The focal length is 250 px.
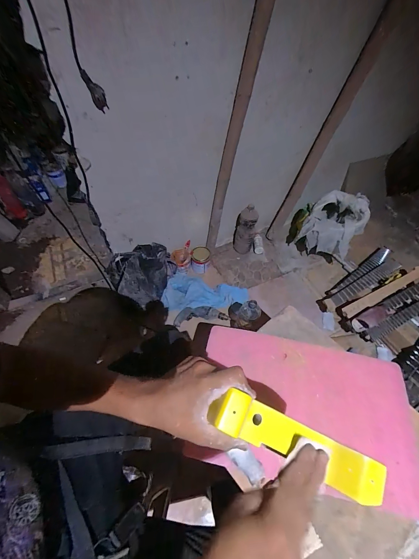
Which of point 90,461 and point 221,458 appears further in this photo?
point 221,458

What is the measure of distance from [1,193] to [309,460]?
6.465 feet

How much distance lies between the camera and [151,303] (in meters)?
1.226

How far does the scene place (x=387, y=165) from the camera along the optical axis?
1494mm

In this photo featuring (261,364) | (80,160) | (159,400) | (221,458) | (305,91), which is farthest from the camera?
(305,91)

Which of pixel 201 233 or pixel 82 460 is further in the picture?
pixel 201 233

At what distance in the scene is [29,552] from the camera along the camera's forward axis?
0.282 m

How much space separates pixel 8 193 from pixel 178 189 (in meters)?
1.209

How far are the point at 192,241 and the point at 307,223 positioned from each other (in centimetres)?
59.7

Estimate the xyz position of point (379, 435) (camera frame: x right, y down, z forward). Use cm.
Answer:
(39.6, 36.4, 58.0)

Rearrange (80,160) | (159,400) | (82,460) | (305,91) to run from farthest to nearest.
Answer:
(305,91) > (80,160) > (82,460) > (159,400)

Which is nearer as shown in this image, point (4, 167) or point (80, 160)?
point (80, 160)

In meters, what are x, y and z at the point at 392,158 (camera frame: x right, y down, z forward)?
(1.076, -0.711, 1.465)

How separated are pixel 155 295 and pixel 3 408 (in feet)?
2.374

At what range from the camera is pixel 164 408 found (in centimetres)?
28.8

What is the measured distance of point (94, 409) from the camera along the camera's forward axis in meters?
0.319

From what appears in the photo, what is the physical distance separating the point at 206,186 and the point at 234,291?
0.522m

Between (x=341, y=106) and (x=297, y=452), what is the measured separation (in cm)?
129.7

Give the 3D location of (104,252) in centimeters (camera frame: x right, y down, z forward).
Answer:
(-60.7, -15.8, 143.4)

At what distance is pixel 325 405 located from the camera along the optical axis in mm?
627

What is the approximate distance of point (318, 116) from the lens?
3.537 ft

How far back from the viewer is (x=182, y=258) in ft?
4.405

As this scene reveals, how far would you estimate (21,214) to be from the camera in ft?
5.110
